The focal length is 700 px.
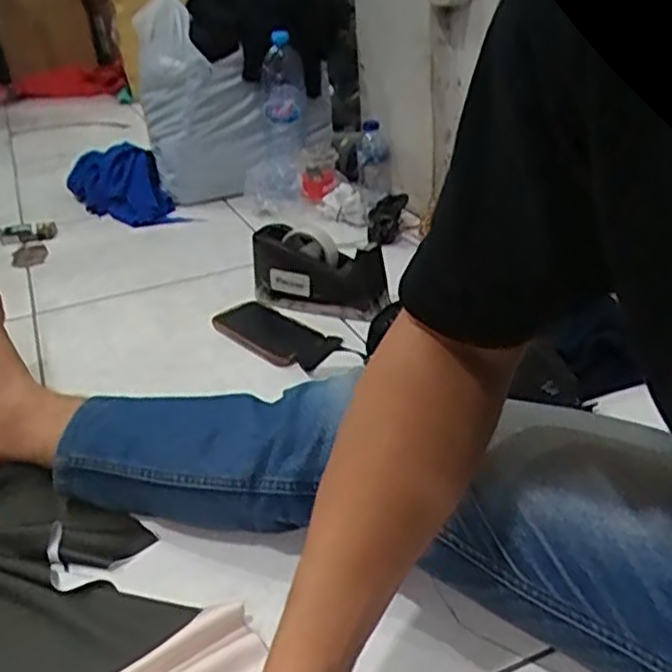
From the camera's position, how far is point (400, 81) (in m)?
1.20

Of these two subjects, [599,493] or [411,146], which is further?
[411,146]

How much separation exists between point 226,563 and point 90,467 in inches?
6.19

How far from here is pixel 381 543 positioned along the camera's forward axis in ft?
1.32

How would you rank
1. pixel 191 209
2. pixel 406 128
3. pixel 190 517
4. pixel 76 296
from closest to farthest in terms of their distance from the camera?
1. pixel 190 517
2. pixel 76 296
3. pixel 406 128
4. pixel 191 209

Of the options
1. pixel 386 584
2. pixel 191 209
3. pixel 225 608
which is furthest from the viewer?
pixel 191 209

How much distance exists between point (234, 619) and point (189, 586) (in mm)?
60

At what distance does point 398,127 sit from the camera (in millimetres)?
1236

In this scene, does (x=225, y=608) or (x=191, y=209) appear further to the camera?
(x=191, y=209)

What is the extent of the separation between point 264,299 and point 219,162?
0.46 meters

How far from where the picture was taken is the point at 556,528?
454 mm

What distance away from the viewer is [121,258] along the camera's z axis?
1.22m

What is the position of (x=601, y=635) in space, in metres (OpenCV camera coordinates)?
(0.164, 0.185, 0.432)

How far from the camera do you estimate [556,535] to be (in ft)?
1.49

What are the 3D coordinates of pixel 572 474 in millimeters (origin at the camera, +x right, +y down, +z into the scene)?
(158, 92, 467)

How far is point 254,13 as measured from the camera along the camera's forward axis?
128.4 cm

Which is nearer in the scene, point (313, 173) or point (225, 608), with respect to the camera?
point (225, 608)

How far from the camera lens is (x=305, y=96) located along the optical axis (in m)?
1.33

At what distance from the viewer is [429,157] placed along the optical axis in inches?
47.37

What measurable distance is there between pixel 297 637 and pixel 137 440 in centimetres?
31.3

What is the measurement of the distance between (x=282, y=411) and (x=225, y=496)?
8.4cm

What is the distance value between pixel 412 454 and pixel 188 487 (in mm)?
261

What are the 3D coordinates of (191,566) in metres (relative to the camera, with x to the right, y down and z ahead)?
(-0.124, 0.198, 0.602)
